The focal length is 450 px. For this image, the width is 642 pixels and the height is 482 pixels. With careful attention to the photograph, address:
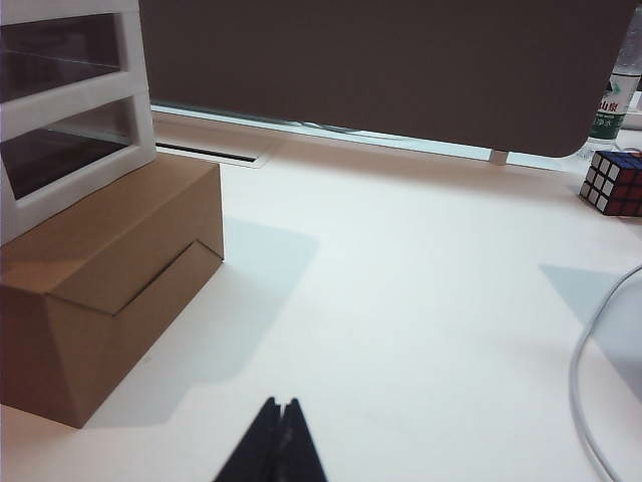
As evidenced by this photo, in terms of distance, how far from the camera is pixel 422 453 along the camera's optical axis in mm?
253

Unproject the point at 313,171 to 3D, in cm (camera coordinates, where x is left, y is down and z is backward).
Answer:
(1.6, -8.4, -56.2)

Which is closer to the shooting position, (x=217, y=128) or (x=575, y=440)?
(x=575, y=440)

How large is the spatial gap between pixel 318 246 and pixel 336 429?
0.618 ft

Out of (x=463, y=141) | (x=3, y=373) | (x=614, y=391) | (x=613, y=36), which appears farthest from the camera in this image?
(x=463, y=141)

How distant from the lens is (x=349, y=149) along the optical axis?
2.093 ft

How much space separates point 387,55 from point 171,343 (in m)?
0.448

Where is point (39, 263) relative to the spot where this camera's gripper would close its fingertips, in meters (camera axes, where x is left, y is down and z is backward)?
(0.128, -0.026, -0.123)

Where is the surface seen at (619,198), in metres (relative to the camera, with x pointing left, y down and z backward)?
(-0.332, -0.047, -0.519)

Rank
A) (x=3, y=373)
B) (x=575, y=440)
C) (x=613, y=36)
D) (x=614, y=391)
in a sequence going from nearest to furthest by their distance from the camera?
(x=3, y=373) < (x=575, y=440) < (x=614, y=391) < (x=613, y=36)

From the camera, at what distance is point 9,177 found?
0.233 meters

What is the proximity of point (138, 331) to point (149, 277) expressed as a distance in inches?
1.34

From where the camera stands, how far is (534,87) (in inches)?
22.23

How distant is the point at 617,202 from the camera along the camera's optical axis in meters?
0.522

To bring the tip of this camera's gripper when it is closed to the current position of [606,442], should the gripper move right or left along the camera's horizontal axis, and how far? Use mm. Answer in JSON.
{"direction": "right", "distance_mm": 173}

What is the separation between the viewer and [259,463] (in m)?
0.079

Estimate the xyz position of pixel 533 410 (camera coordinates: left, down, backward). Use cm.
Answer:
(-12.8, 10.6, -28.4)

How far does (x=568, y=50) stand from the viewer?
53.4 centimetres

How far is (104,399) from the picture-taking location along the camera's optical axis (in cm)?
26.1

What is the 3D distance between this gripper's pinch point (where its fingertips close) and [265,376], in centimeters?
20.0

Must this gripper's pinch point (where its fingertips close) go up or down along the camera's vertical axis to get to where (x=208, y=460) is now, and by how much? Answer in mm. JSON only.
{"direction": "down", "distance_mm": 78}

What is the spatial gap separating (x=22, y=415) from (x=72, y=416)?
0.034m

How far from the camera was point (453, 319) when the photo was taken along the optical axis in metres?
0.350

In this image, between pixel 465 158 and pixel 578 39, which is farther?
pixel 465 158

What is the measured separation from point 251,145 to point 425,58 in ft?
0.824

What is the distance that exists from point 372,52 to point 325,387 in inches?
17.62
